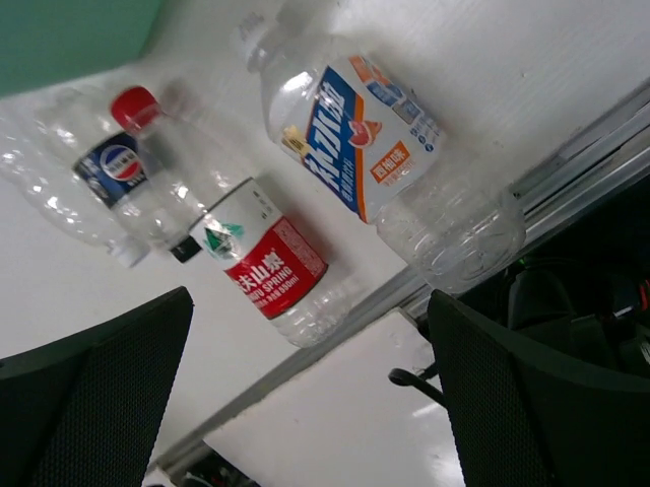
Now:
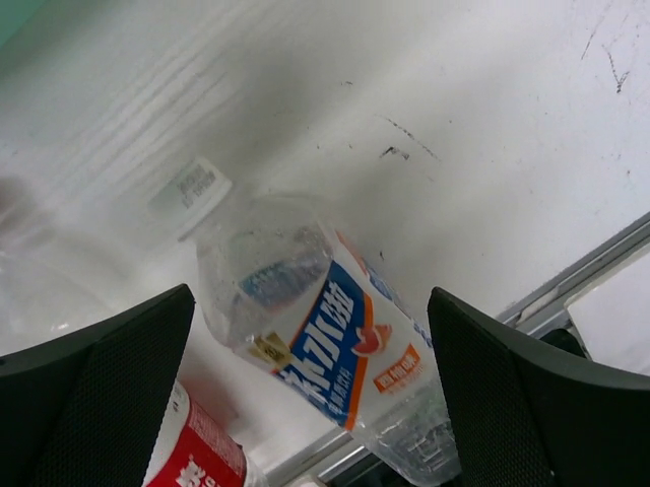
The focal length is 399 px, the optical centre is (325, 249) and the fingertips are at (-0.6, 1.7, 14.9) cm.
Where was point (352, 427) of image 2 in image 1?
[365, 215]
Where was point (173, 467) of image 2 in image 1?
[259, 252]
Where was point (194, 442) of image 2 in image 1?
[276, 242]
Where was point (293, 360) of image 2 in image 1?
[310, 150]
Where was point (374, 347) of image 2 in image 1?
[365, 140]
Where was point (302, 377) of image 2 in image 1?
[318, 165]
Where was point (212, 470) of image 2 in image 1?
[290, 263]
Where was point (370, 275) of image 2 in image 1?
[372, 84]
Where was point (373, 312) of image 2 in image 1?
[363, 110]
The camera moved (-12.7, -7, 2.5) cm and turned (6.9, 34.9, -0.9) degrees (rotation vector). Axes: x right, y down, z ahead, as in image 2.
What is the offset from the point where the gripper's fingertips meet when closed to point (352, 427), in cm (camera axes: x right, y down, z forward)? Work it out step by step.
In image 1: (365, 215)
Lens distortion: small
With the camera's turn undone = (365, 215) rotated by (-6.9, -34.9, 0.9) degrees = (102, 262)
Shift in x = 102 - 352 = -250 px
Pixels from centre = 102 - 325 = -223 px
Depth = (focal length * move right - pixels from centre * move ahead) / shift = (399 * (-12.7) - (-223) * 2.5) / (-250) = (-5067.3 - (-557.5)) / (-250) = -4509.8 / (-250) = 18.0 cm
Right of the camera = (x - centre x) * depth / focal length = (352 - 325) * 18.0 / 399 = 1.2 cm
Down from the camera = (y - centre y) * depth / focal length = (427 - 249) * 18.0 / 399 = 8.0 cm
From the fingertips = (right, down, depth) - fingertips = (1.2, 8.0, 18.0) - (-0.6, 1.7, 14.9) = (1.8, 6.3, 3.1) cm
Between the fingers? no
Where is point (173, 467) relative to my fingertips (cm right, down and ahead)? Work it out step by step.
In image 1: (259, 252)
Lens distortion: small
With the camera's turn undone = (259, 252) rotated by (-6.9, -34.9, 0.9) degrees = (-68, 309)
Shift in x = -68 - 173 = -241 px
Pixels from centre = -68 - 325 = -393 px
Depth = (focal length * move right - pixels from centre * move ahead) / shift = (399 * (-12.7) - (-393) * 2.5) / (-241) = (-5067.3 - (-982.5)) / (-241) = -4084.8 / (-241) = 16.9 cm
Right of the camera: about -6.6 cm
Down from the camera: about 9.3 cm
From the fingertips = (right, down, depth) - fingertips = (-6.6, 9.3, 16.9) - (-0.6, 1.7, 14.9) = (-6.0, 7.6, 2.0) cm
Between the fingers? no
